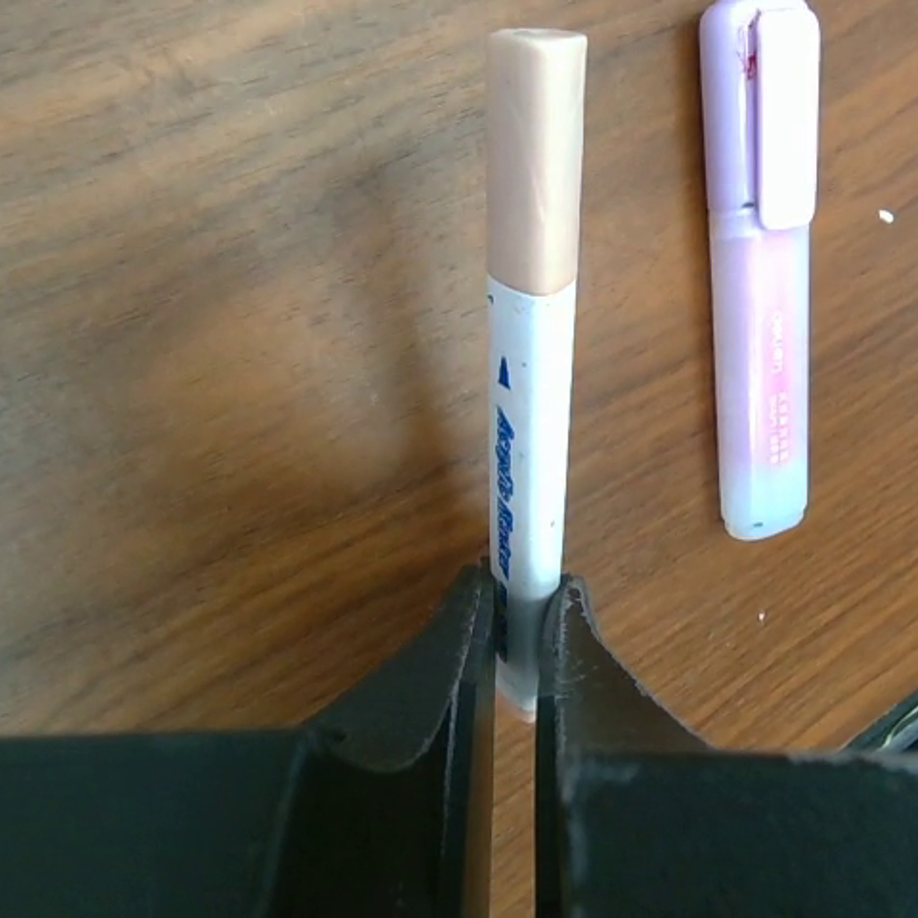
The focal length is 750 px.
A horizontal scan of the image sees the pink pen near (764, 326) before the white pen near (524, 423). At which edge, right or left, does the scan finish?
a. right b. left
b
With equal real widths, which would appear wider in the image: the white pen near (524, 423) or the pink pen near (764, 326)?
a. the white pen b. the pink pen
a
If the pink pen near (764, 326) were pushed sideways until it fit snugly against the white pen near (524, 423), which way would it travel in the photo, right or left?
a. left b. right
a
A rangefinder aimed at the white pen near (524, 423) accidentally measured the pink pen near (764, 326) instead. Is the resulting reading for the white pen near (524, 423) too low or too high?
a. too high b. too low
a
